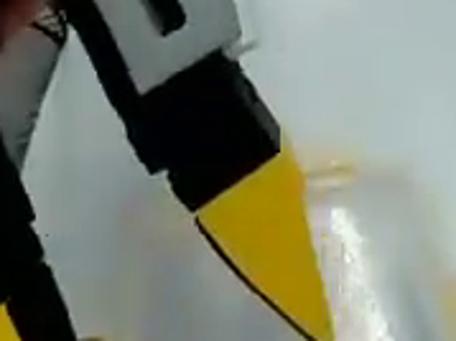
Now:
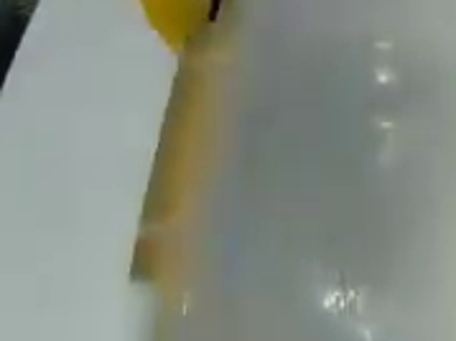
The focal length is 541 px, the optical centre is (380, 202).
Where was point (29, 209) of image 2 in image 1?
out of view
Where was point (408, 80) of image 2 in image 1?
hidden
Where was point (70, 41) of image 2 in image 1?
hidden
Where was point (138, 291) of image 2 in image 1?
out of view
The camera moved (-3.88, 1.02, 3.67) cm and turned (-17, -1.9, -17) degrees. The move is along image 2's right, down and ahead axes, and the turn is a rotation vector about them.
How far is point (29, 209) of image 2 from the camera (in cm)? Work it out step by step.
Same point in image 1: out of view, so can't triangulate
Estimated depth ≈ 17.2 cm
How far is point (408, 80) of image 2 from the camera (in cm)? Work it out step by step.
Same point in image 1: hidden, so can't triangulate
Estimated depth ≈ 19.0 cm
